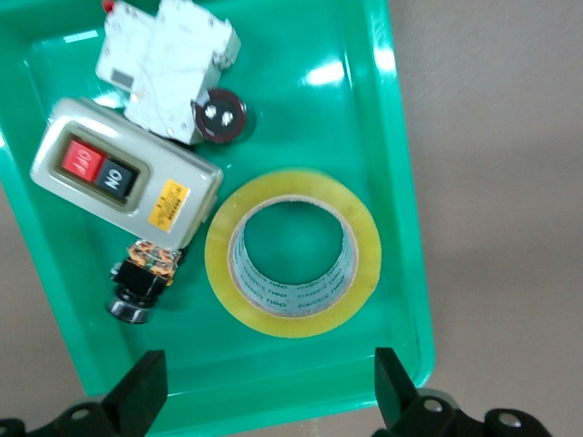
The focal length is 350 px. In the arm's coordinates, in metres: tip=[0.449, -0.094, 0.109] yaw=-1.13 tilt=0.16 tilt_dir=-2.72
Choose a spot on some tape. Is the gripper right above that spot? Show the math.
Tape: at (280, 309)
Going straight down, the gripper lands at: (281, 264)
Offset right in the image ≈ 0.000 m
Offset up in the image ≈ -0.018 m
Image right, in the arm's axes = (cos(yaw), sin(yaw)) = (cos(-1.13), sin(-1.13)) = (0.427, -0.904)
Image up, in the arm's axes = (-sin(yaw), cos(yaw)) = (0.904, 0.427)
Move = offset right × image right + offset up × image up = 0.000 × (0.427, -0.904) + (-0.018) × (0.904, 0.427) = (-0.016, -0.008) m
New position = tip + move = (0.449, -0.094) + (-0.016, -0.008) = (0.433, -0.102) m
Distance to move = √((-0.016)² + (-0.008)²) = 0.018 m
Lined up (within 0.02 m)? 0.018 < 0.02, so yes
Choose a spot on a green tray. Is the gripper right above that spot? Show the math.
Green tray: at (314, 70)
Going straight down, the gripper lands at: (281, 264)
Offset right in the image ≈ 0.027 m
Offset up in the image ≈ 0.141 m
Image right, in the arm's axes = (cos(yaw), sin(yaw)) = (cos(-1.13), sin(-1.13)) = (0.427, -0.904)
Image up, in the arm's axes = (-sin(yaw), cos(yaw)) = (0.904, 0.427)
Move = offset right × image right + offset up × image up = 0.027 × (0.427, -0.904) + 0.141 × (0.904, 0.427) = (0.139, 0.036) m
New position = tip + move = (0.449, -0.094) + (0.139, 0.036) = (0.588, -0.058) m
Distance to move = √(0.139² + 0.036²) = 0.144 m
Lined up (within 0.02 m)? 0.144 ≥ 0.02, so no
